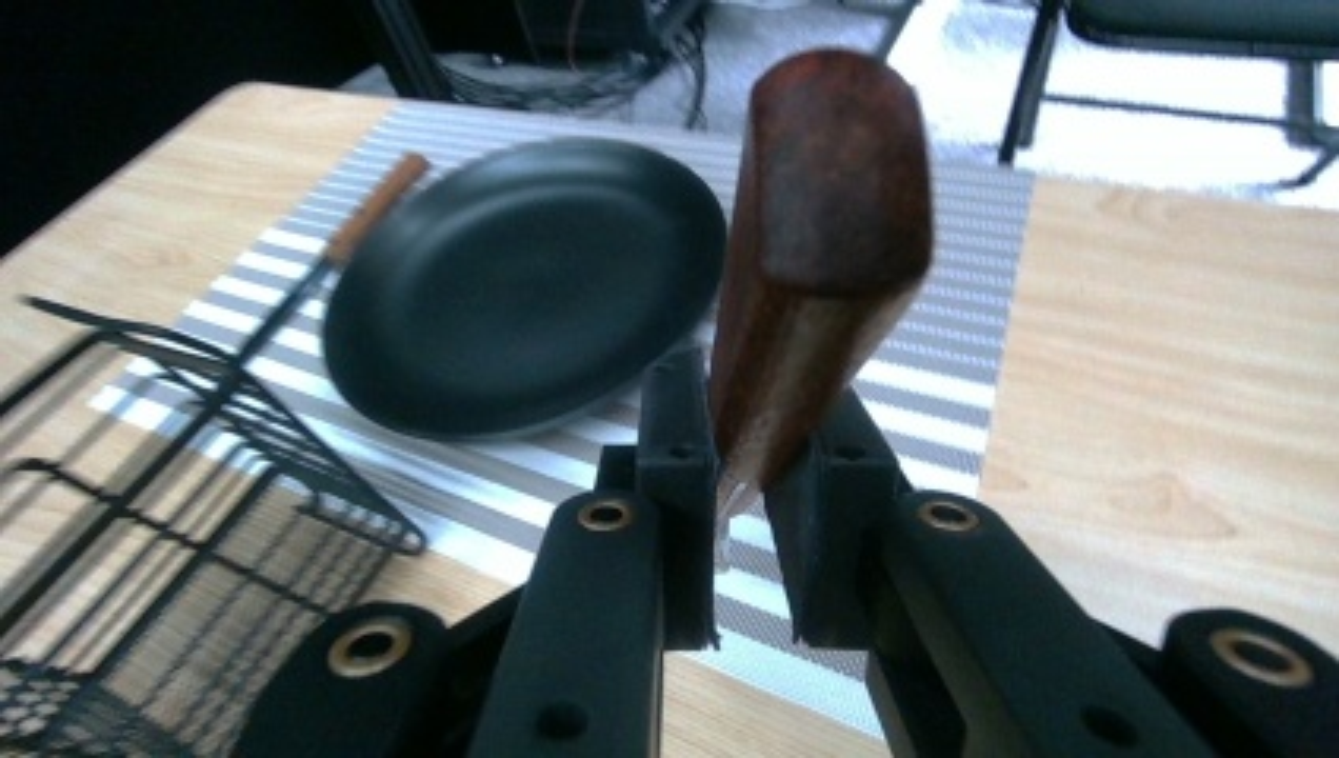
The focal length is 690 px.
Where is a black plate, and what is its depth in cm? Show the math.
Location: (522, 288)
Edge pixels: (342, 392), (702, 186)
Apparent size = √((702 − 342)² + (392 − 186)²) = 415 px
True size ≈ 20.5 cm
Depth = focal length × true size ÷ apparent size = 690 × 20.5 ÷ 415 = 34.1 cm
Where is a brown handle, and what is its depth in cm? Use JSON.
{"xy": [412, 165], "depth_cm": 45.8}
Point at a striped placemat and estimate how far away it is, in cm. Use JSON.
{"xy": [481, 491], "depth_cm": 30.4}
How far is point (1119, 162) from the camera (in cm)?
118.4
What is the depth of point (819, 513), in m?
0.076
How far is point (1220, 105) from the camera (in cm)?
120.9
